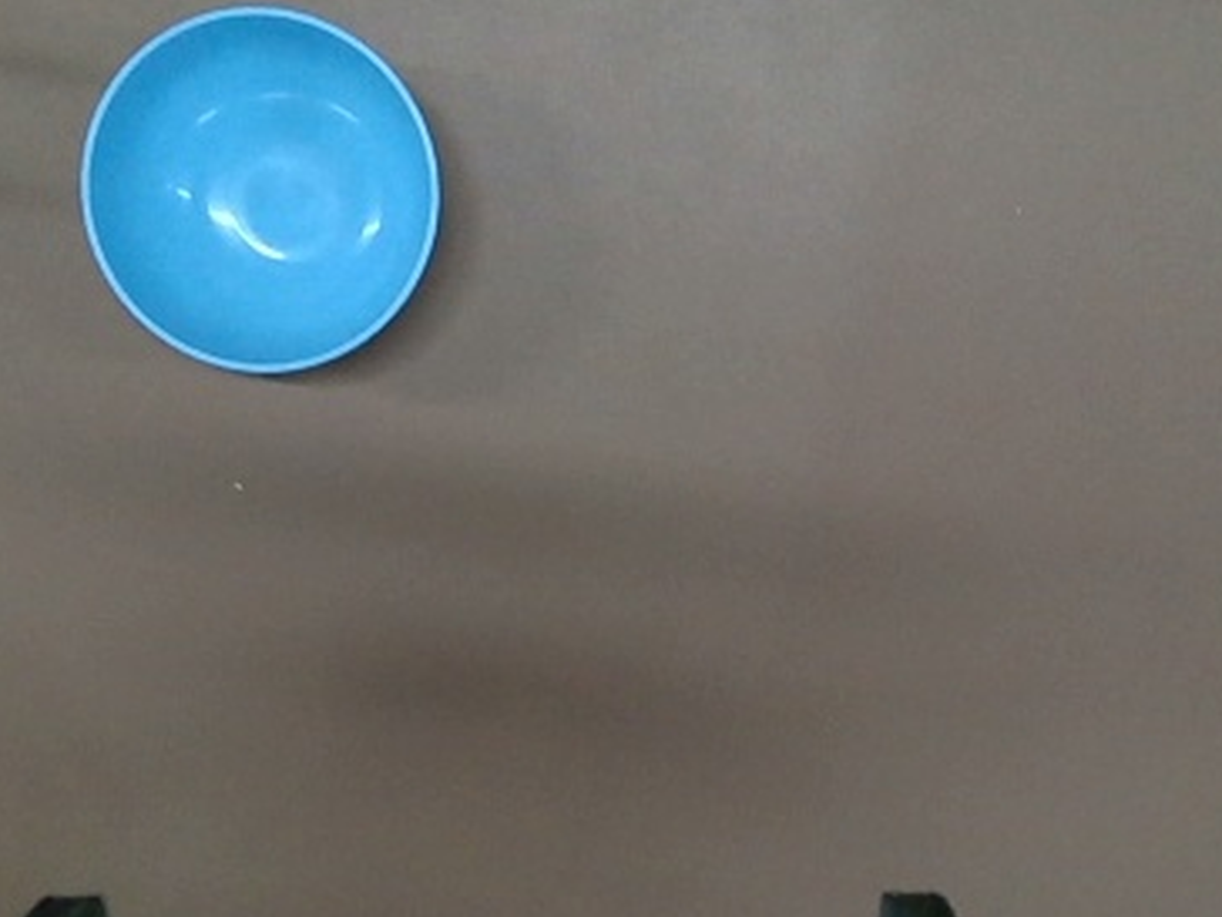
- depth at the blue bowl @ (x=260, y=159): 520 millimeters
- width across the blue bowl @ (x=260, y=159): 134 millimeters
